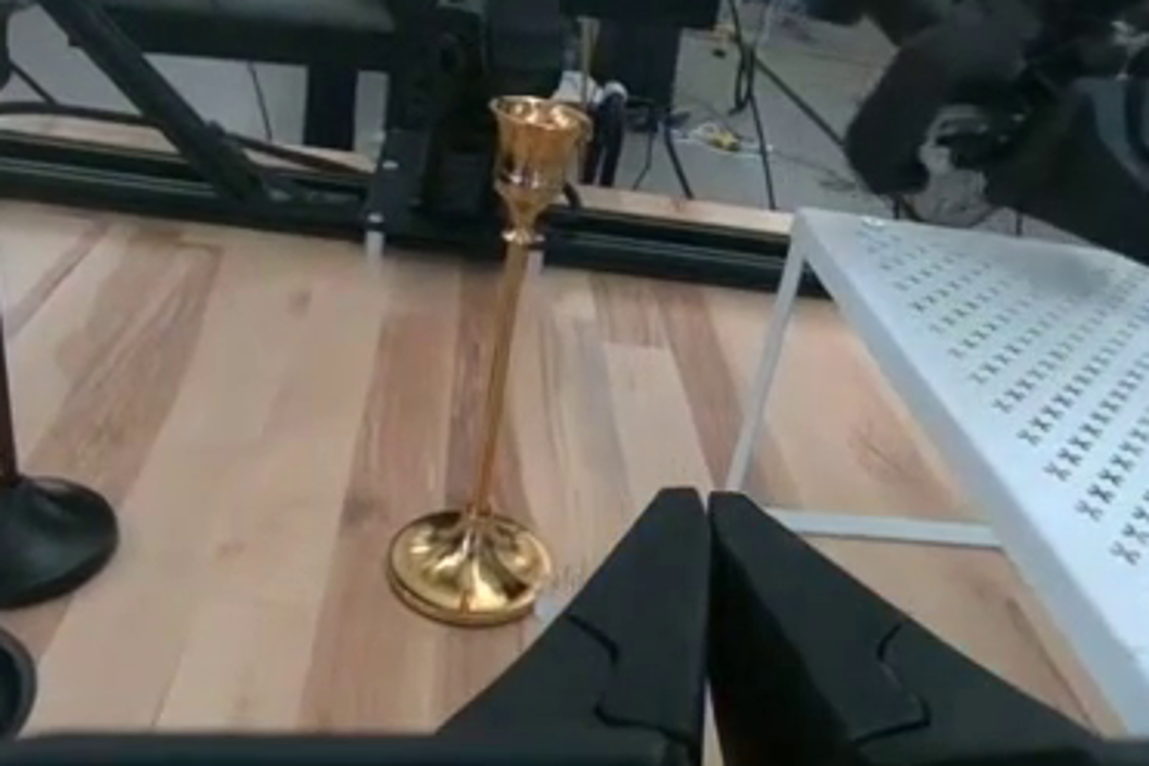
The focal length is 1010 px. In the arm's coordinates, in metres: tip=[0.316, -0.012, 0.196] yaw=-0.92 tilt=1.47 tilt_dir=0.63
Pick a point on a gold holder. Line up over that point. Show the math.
Gold holder: pixel (467, 557)
Where the gripper would land: below the image
Offset right in the image ≈ -0.034 m
Offset up in the image ≈ 0.231 m
Image right, in the arm's axes = (cos(yaw), sin(yaw)) = (cos(-0.92), sin(-0.92)) = (0.606, -0.796)
Image up, in the arm's axes = (-sin(yaw), cos(yaw)) = (0.796, 0.606)
Move = offset right · image right + offset up · image up = -0.034 · (0.606, -0.796) + 0.231 · (0.796, 0.606) = (0.163, 0.167) m
New position = tip + move = (0.316, -0.012) + (0.163, 0.167) = (0.479, 0.155) m
Length of the move = √(0.163² + 0.167²) = 0.233 m
Already lined up (within 0.02 m)? 0.233 ≥ 0.02, so no
